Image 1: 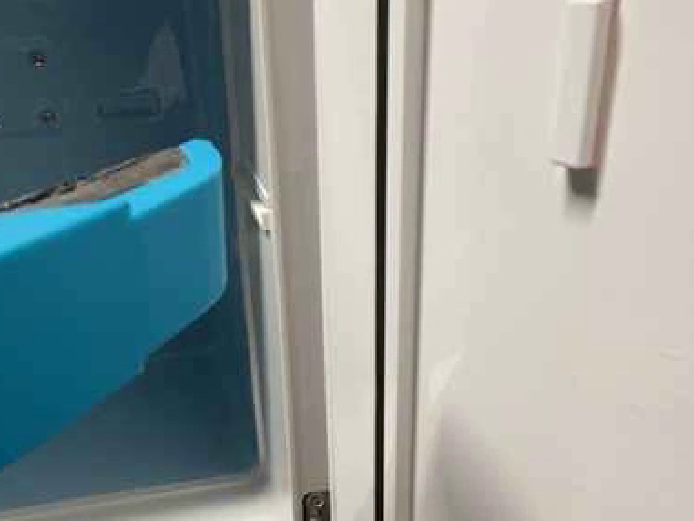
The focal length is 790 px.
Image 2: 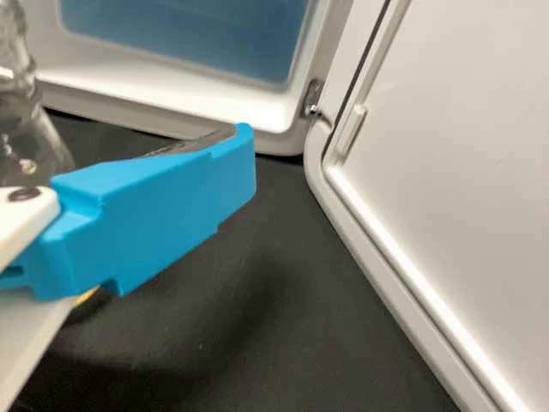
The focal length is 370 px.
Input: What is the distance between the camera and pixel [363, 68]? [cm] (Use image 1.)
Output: approximately 21.8cm
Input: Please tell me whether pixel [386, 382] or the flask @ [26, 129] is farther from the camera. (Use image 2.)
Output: pixel [386, 382]
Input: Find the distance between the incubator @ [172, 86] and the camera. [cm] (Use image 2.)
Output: approximately 31.6cm
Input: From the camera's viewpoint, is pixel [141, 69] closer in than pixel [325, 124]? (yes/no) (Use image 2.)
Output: no
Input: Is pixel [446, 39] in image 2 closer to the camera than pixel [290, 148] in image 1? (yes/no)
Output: yes
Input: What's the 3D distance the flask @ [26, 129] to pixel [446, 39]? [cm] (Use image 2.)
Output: approximately 19.0cm
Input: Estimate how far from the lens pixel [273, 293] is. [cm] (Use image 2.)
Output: approximately 22.4cm
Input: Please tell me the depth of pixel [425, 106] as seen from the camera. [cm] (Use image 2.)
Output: approximately 19.7cm
